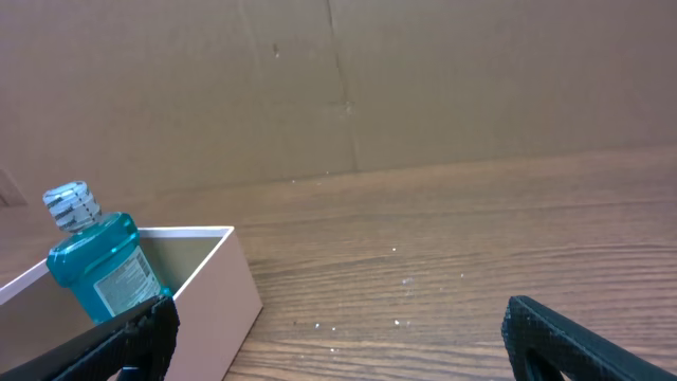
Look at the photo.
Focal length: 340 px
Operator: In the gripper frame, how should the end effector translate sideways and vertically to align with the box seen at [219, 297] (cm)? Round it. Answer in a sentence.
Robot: To line the gripper up with the box seen at [219, 297] in its own frame, it should move 10 centimeters left and 14 centimeters down.
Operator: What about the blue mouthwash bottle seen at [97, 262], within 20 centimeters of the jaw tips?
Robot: no
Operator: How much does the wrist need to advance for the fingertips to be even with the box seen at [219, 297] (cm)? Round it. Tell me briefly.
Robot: About 16 centimeters, forward only.
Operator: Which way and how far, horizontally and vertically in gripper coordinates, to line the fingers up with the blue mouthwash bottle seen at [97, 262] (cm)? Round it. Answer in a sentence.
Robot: Move the gripper 20 centimeters left and 11 centimeters down.
